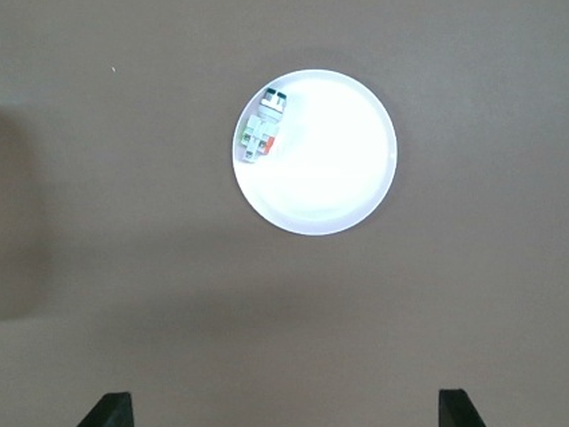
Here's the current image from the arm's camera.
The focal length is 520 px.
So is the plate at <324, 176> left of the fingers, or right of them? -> Right
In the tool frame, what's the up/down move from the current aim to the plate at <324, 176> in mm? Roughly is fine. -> 51 mm up
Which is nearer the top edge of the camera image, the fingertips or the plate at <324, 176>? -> The plate at <324, 176>
